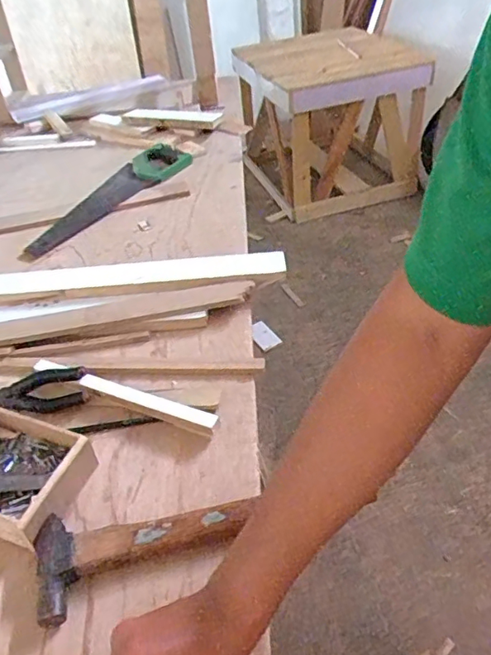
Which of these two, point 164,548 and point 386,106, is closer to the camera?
point 164,548

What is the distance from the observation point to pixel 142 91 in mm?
1423

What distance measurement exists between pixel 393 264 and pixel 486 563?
1146 mm

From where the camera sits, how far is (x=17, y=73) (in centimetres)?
166.3

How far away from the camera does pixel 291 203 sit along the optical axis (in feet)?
7.702

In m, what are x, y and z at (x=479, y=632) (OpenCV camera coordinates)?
(0.475, 0.620, 1.068)

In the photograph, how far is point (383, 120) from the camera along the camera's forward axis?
2.318 metres

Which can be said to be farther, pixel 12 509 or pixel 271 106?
pixel 271 106

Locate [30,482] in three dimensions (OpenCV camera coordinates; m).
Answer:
(-0.209, 0.151, 0.511)

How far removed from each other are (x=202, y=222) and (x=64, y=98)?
31.37 inches

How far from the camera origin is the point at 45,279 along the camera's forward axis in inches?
30.30

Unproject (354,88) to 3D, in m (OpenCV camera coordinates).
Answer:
(0.453, -0.997, 2.189)

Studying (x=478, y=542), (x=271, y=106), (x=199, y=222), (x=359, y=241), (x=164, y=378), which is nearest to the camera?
(x=164, y=378)

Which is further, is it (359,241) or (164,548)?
(359,241)

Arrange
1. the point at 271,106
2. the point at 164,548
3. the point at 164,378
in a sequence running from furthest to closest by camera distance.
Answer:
the point at 271,106 → the point at 164,378 → the point at 164,548

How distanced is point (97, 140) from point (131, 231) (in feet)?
1.581

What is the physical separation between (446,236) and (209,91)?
128.8cm

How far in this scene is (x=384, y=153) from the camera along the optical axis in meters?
2.382

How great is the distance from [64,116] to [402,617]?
4.682 ft

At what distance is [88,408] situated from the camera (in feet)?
2.010

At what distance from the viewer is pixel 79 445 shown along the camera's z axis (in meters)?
0.518

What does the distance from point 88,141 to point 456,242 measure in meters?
1.150

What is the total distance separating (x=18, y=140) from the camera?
130.6 cm
